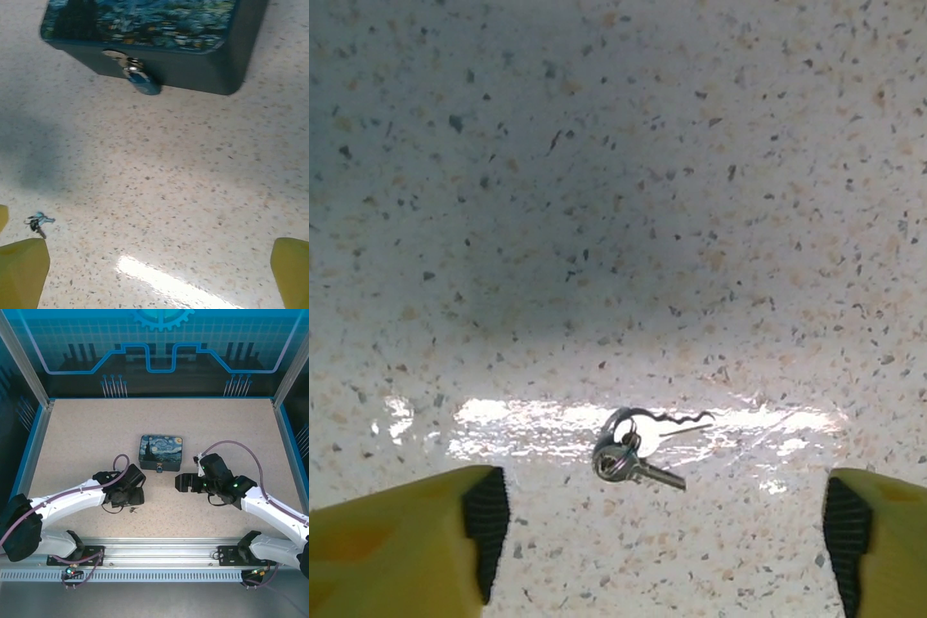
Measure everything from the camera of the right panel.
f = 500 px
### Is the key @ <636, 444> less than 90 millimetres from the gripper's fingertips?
Yes.

